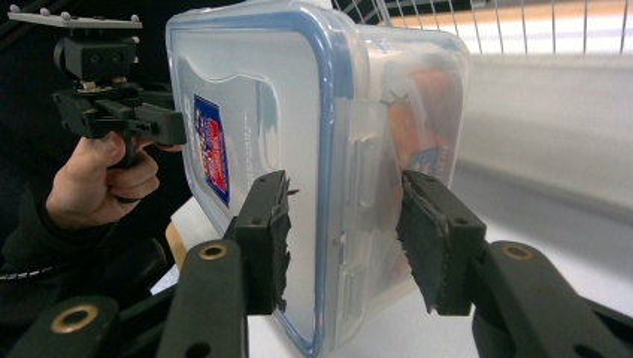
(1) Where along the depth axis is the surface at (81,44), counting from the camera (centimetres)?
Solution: 25.7 centimeters
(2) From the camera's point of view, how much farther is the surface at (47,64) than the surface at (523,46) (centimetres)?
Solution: 55.3 centimeters
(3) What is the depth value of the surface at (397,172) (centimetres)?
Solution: 10.9 centimeters
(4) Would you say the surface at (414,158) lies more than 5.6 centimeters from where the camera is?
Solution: yes
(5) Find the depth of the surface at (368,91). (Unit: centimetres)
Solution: 8.9 centimeters
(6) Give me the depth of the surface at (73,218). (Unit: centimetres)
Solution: 35.6 centimeters
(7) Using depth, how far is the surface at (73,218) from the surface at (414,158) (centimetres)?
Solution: 39.0 centimeters
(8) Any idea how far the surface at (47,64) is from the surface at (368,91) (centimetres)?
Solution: 117.0 centimeters
